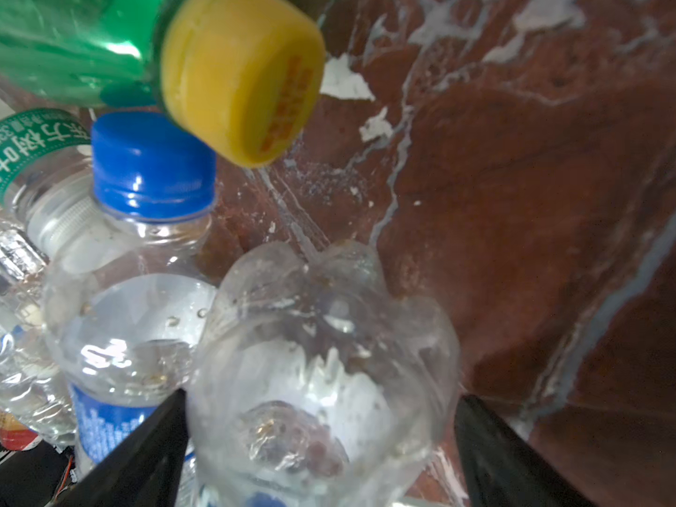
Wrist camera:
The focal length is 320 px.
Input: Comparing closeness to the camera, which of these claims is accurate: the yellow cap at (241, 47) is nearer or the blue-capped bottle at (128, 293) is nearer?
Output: the yellow cap is nearer
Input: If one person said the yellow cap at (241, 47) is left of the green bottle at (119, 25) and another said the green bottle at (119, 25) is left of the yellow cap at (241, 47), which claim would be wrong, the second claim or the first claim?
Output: the first claim
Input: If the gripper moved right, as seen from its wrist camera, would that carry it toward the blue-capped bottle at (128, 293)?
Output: no
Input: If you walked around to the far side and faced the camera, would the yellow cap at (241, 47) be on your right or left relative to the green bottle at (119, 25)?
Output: left
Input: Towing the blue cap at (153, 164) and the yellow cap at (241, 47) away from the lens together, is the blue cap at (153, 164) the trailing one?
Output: no
